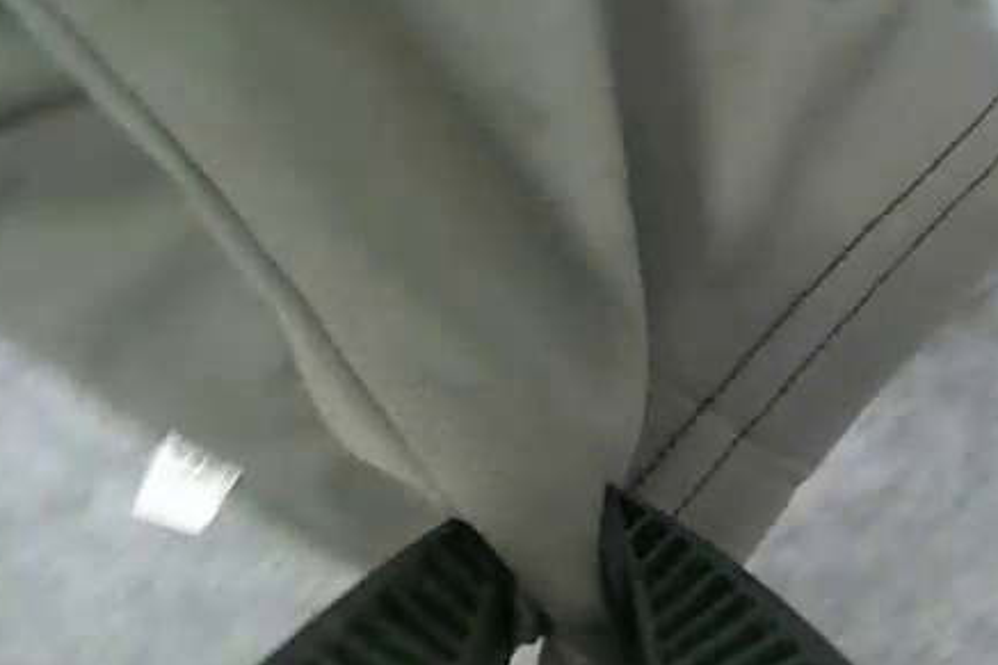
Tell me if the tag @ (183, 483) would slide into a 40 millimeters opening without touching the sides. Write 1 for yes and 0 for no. 1
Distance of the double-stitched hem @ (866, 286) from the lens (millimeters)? 188 millimeters.
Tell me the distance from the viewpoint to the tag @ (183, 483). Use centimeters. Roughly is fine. 21 centimeters.
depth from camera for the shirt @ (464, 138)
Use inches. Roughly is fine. 6 inches.
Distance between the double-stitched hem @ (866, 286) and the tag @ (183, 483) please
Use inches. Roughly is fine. 6 inches.
